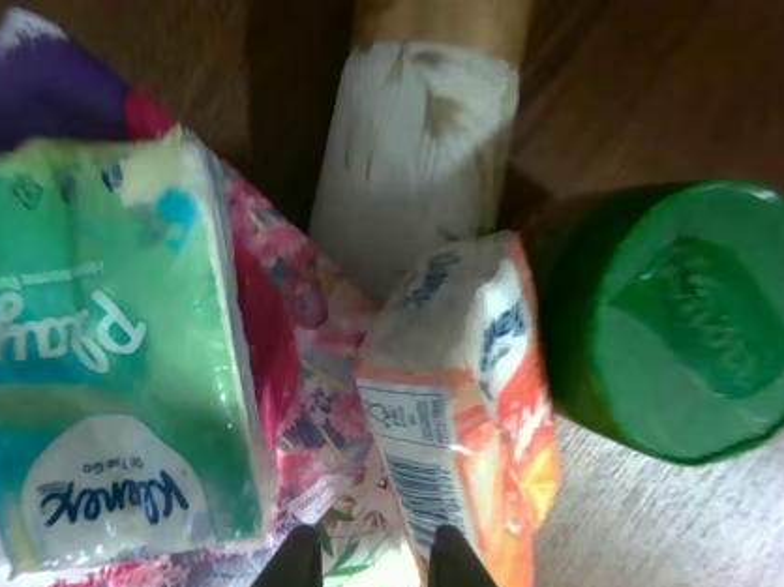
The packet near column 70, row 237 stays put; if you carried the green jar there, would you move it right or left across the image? left
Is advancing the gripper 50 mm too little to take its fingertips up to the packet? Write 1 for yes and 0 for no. 0
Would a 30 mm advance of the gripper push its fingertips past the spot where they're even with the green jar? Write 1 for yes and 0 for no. 0
